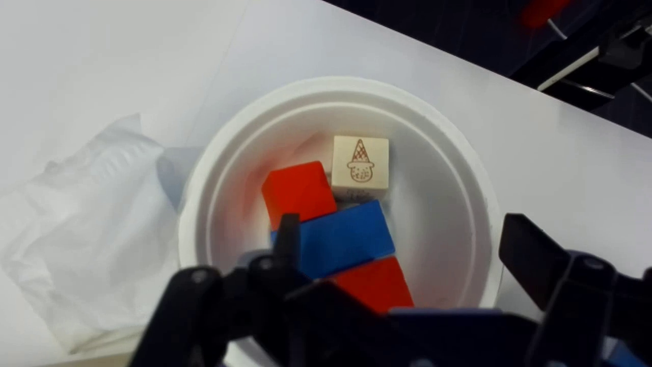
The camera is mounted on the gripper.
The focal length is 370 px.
Q1. Were the white bowl at pixel (x=440, y=207) exchanged with an item placed at the very middle of the picture, in which direction, left or right, would the white bowl at pixel (x=440, y=207) be carried? Answer in JSON.
A1. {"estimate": "left"}

Q2. Would a line sliding down from the top of the photo reach the blue block at pixel (x=345, y=237) before the pale printed block at pixel (x=360, y=153)? Answer in JSON.
A2. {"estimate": "no"}

